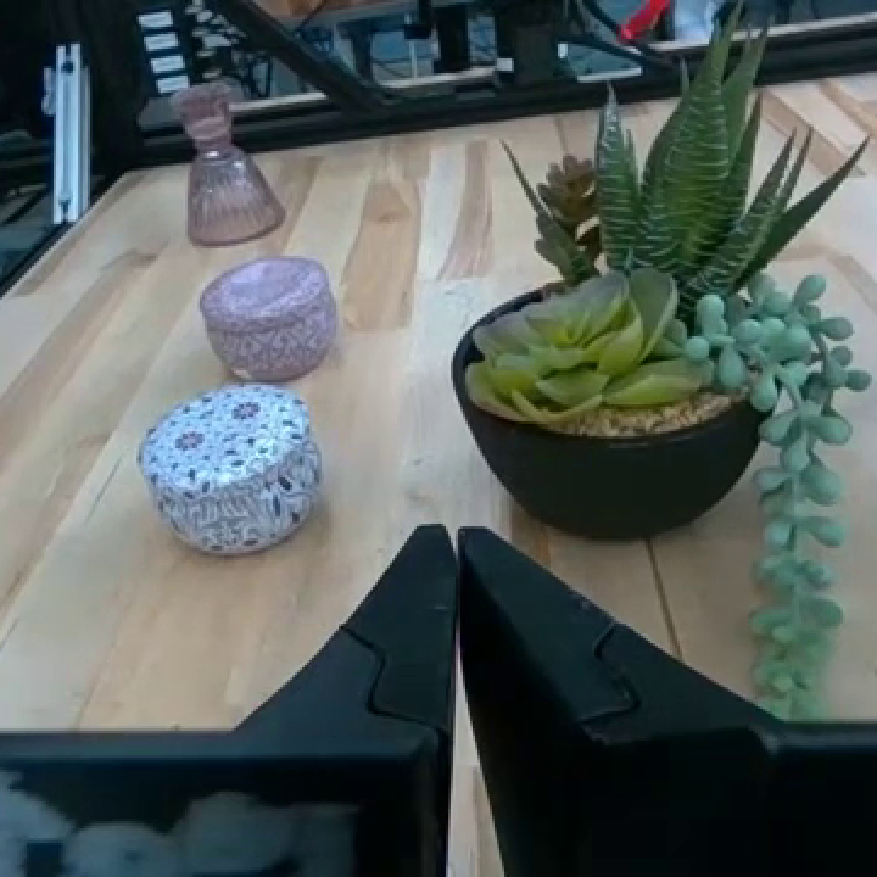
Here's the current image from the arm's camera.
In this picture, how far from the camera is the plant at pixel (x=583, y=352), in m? approximately 0.22 metres
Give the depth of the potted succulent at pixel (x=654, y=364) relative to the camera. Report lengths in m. approximately 0.22 metres
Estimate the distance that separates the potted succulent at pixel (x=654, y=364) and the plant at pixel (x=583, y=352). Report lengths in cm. approximately 2 centimetres
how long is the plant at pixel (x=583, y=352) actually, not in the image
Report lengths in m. approximately 0.06 metres
